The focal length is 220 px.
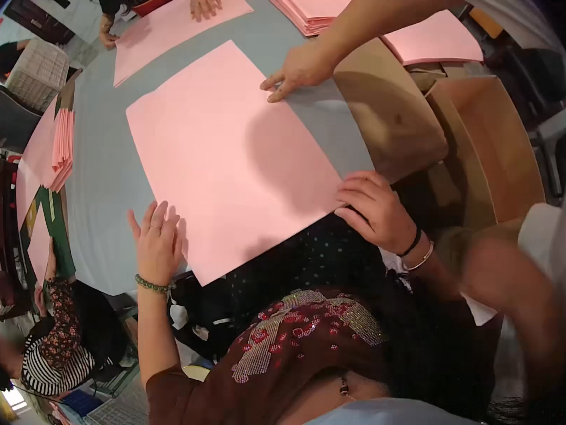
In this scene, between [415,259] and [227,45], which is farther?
[227,45]

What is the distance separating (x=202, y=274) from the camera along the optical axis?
1.323 feet

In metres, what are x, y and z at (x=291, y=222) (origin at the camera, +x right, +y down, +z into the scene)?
(0.016, 0.018, 0.396)

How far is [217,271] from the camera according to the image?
40.2 cm

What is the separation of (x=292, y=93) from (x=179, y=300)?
69.7 centimetres

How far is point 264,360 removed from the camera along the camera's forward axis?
21.6 centimetres

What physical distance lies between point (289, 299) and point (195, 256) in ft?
0.664

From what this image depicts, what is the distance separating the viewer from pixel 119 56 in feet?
1.434

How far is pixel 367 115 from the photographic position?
15.36 inches

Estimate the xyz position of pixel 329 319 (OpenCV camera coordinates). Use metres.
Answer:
(0.061, 0.138, 0.254)

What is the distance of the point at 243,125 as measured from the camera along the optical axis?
0.409 m

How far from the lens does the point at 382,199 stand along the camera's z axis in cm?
26.7

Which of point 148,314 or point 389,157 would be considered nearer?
point 148,314

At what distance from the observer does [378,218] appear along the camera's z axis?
26.1 cm

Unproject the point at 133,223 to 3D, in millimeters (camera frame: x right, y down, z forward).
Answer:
(-266, 20, 323)

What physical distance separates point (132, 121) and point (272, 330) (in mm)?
550

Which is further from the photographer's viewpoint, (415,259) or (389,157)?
(389,157)

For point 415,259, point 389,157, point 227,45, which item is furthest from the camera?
point 227,45

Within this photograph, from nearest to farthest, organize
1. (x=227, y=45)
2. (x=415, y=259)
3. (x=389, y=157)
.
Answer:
1. (x=415, y=259)
2. (x=389, y=157)
3. (x=227, y=45)

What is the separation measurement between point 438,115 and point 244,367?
648mm

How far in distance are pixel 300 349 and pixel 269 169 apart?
0.304 metres

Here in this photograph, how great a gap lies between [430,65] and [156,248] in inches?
32.41

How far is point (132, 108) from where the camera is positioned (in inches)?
16.52
